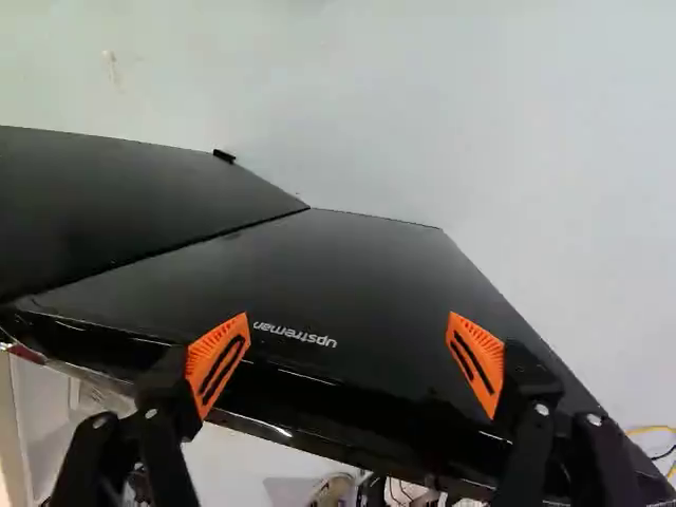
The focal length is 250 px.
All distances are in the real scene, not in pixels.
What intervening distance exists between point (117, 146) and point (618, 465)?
0.81 m

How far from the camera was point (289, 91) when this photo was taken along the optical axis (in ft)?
2.72

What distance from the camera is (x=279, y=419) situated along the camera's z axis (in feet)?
0.49

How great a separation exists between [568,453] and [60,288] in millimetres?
369

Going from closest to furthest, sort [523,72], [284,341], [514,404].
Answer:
[514,404] < [284,341] < [523,72]

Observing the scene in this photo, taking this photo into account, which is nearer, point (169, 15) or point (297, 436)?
point (297, 436)

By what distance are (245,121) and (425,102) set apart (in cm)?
60.9

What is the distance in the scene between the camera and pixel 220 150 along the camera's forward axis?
93.0 cm

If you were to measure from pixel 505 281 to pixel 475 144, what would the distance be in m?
0.47

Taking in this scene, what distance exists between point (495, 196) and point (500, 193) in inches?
0.59

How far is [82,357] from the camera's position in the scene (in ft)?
0.58

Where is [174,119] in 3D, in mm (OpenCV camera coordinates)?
(-648, -539, 931)

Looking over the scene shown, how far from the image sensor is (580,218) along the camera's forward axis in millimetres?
781

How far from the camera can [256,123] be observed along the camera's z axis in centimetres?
88.0

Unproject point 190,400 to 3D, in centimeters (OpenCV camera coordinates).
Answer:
(-7.3, 6.3, 11.5)

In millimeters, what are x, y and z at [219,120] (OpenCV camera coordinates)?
(-464, -515, 901)

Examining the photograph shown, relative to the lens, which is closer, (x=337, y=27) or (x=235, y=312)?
(x=235, y=312)

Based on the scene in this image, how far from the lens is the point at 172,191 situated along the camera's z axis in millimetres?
484

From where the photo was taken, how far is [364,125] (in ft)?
2.67

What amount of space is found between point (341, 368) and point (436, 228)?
0.74m

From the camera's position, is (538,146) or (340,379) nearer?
(340,379)

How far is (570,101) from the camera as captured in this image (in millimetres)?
699

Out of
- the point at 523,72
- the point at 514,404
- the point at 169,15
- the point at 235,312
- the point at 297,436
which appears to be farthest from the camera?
the point at 169,15
